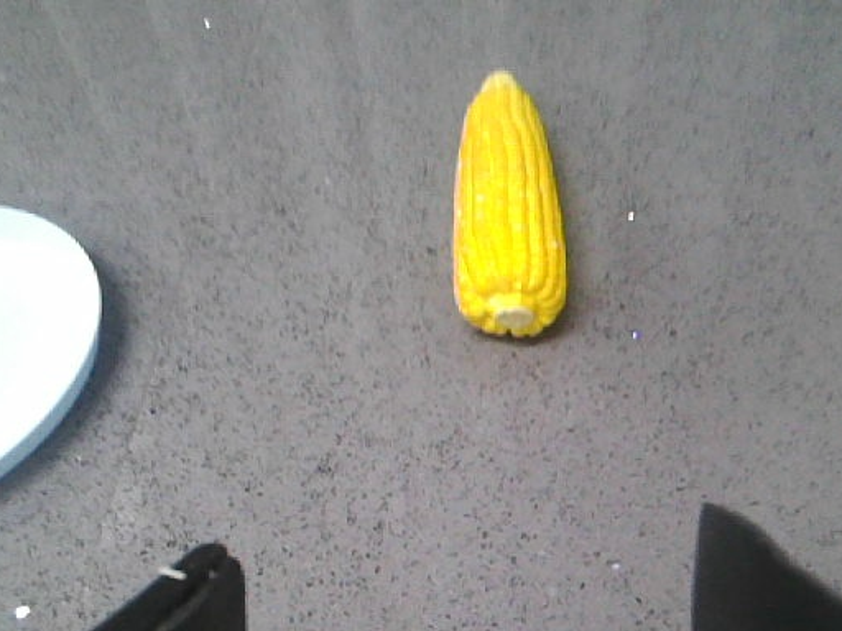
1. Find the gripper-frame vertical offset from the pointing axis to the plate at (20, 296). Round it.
down: 3 cm
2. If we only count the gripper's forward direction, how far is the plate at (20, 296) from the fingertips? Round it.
28 cm
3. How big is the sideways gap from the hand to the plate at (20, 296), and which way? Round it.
left: 21 cm
